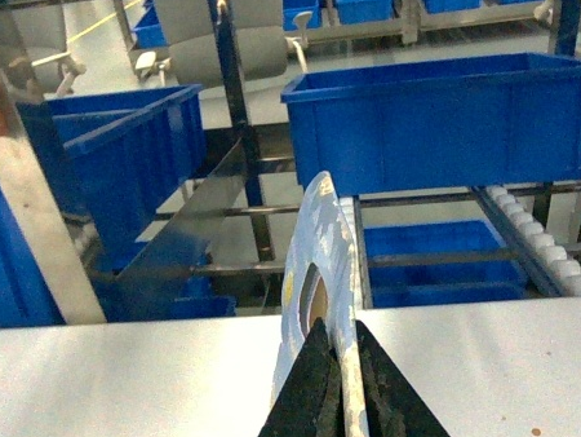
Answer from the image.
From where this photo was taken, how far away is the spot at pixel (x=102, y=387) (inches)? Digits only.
15.4
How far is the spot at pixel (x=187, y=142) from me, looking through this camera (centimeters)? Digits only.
100.2
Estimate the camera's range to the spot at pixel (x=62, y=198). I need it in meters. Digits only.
0.392
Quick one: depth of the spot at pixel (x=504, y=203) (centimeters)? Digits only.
72.5
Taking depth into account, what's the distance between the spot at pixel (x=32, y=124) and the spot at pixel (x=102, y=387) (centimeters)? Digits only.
19.9
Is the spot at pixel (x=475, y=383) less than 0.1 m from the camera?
No.
